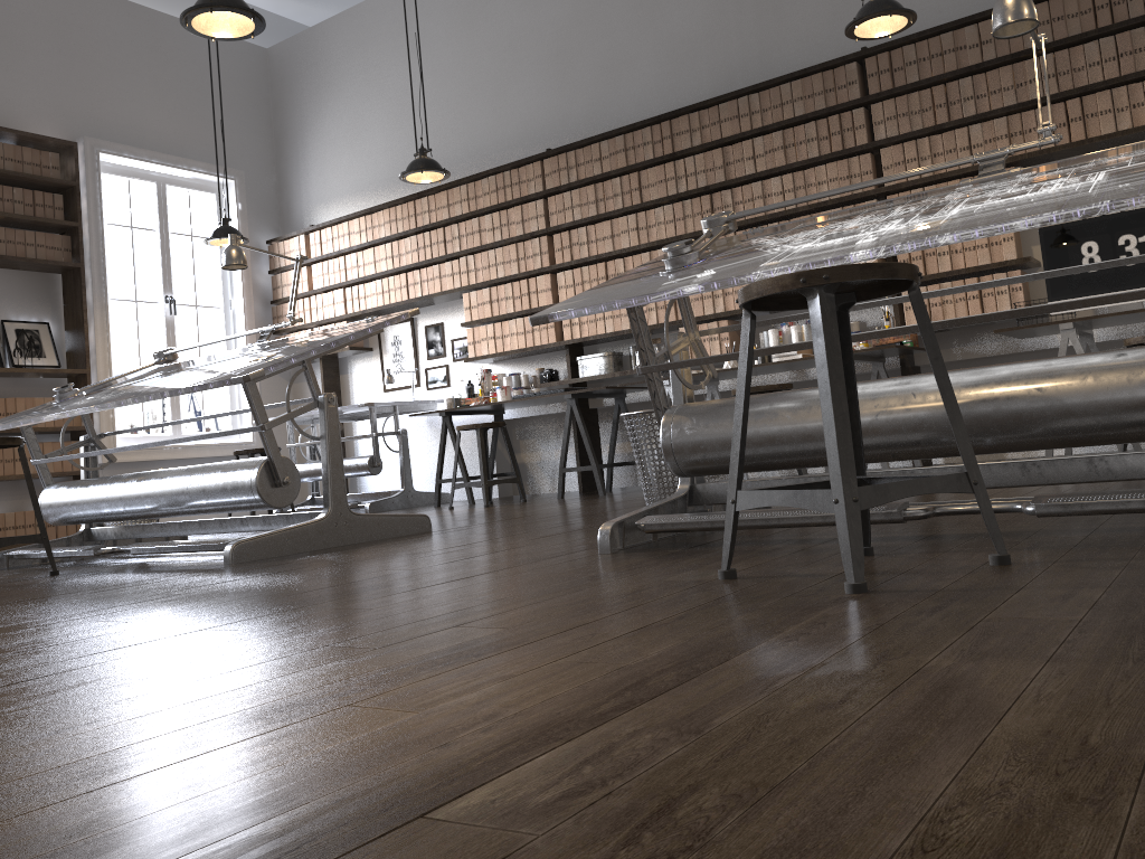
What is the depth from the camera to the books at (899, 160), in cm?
570.4
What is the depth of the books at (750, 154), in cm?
623.9
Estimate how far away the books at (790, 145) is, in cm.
609.0
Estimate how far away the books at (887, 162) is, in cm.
574.3
